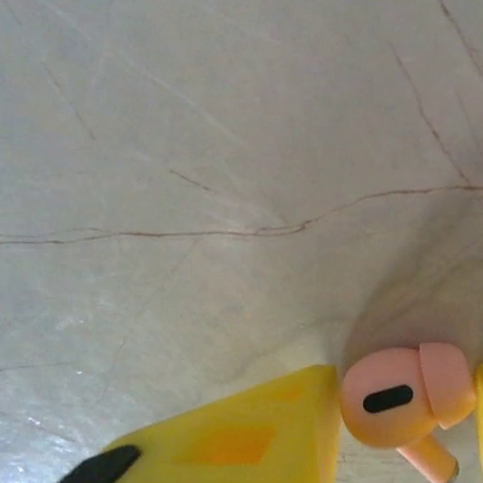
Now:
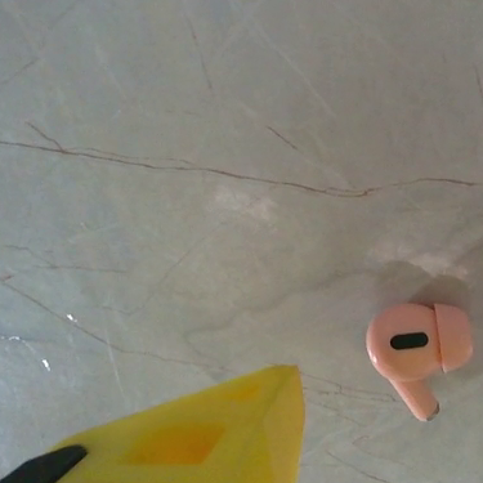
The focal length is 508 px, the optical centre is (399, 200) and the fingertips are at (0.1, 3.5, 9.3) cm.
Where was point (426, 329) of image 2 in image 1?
[409, 379]
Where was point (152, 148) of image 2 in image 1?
[55, 221]
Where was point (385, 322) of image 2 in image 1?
[359, 379]
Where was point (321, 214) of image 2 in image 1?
[260, 261]
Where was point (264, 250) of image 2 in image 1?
[211, 313]
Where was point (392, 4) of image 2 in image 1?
out of view
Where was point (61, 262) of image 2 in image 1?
[2, 364]
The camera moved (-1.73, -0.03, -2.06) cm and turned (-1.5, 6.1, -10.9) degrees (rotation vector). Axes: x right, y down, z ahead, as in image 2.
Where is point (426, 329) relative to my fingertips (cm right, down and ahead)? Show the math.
In image 1: (409, 379)
Lens distortion: small
Without the rotation = (409, 379) rotated by (1.5, -6.1, 10.9) degrees = (322, 359)
Disparity in x = 322 − 426 = -104 px
Pixels from centre = 322 − 399 = -77 px
Depth = (focal length × move right − pixels from centre × move ahead) / disparity = (508 × (-1.73) − (-77) × (-2.06)) / (-104) = (-878.84 − 158.62) / (-104) = -1037.46 / (-104) = 10.0 cm
Right of the camera = (x − centre x) × depth / focal length = (426 − 399) × 10.0 / 508 = 0.5 cm
Down from the camera = (y − centre y) × depth / focal length = (329 − 200) × 10.0 / 508 = 2.5 cm
From the fingertips = (right, down, depth) − fingertips = (0.5, 2.5, 10.0) − (0.1, 3.5, 9.3) = (0.4, -1.0, 0.7) cm
If I closed now, would that point be between the fingertips? maybe
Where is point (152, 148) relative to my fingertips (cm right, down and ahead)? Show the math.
In image 1: (55, 221)
Lens distortion: small
Without the rotation = (55, 221) rotated by (1.5, -6.1, 10.9) degrees = (-27, 133)
Disparity in x = -27 − 152 = -179 px
Pixels from centre = -27 − 399 = -426 px
Depth = (focal length × move right − pixels from centre × move ahead) / disparity = (508 × (-1.73) − (-426) × (-2.06)) / (-179) = (-878.84 − 877.56) / (-179) = -1756.4 / (-179) = 9.8 cm
Right of the camera = (x − centre x) × depth / focal length = (152 − 399) × 9.8 / 508 = -4.8 cm
Down from the camera = (y − centre y) × depth / focal length = (148 − 200) × 9.8 / 508 = -1.0 cm
From the fingertips = (right, down, depth) − fingertips = (-4.8, -1.0, 9.8) − (0.1, 3.5, 9.3) = (-4.9, -4.5, 0.5) cm
If I closed now, would that point be between the fingertips? no
